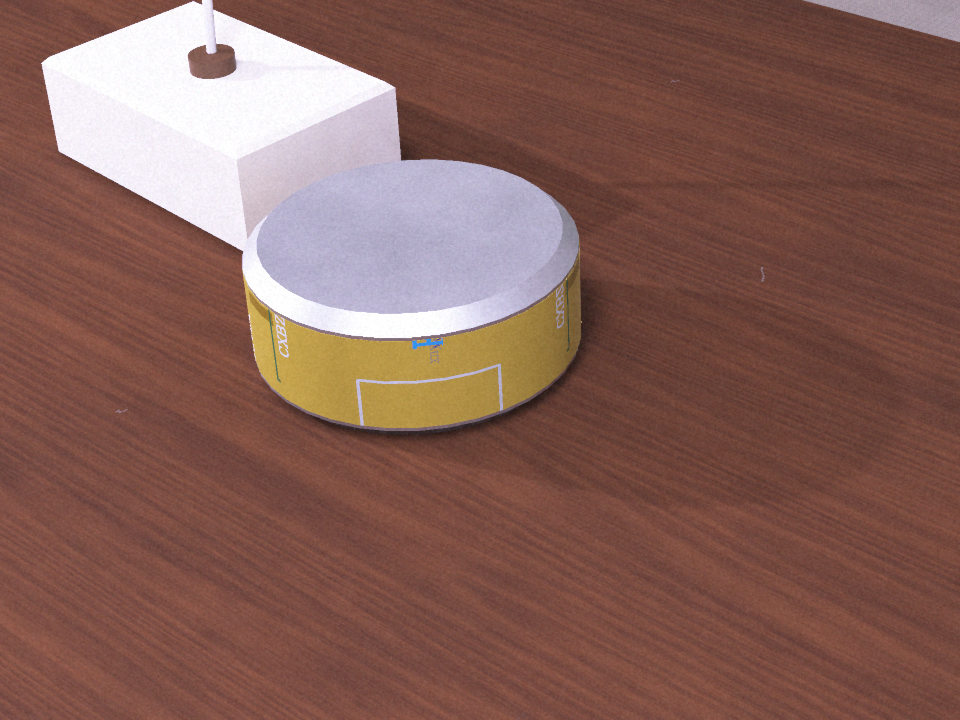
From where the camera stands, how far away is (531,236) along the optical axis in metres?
0.460

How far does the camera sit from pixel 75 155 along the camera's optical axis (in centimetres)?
57.7

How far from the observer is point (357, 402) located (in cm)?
44.5

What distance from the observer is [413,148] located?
1.898 feet

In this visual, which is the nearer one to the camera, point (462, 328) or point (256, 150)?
point (462, 328)

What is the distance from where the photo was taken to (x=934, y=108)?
58.4 cm

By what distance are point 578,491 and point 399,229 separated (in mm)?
84

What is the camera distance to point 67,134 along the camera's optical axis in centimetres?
57.5

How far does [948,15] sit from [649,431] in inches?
92.78

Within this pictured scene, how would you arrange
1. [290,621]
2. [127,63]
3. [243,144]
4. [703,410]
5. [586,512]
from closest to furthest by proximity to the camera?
[290,621] < [586,512] < [703,410] < [243,144] < [127,63]

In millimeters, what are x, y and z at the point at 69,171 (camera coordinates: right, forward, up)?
(-128, 577, 59)

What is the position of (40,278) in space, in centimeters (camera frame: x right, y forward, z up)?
(-12.4, 52.3, 2.3)

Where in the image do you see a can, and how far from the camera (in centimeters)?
[414,296], 43.9 centimeters

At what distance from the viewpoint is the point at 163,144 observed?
534 mm

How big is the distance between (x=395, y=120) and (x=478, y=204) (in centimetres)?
8.2

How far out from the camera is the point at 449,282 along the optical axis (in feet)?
1.456

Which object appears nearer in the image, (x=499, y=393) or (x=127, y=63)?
(x=499, y=393)

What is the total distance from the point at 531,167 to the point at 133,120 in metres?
0.120
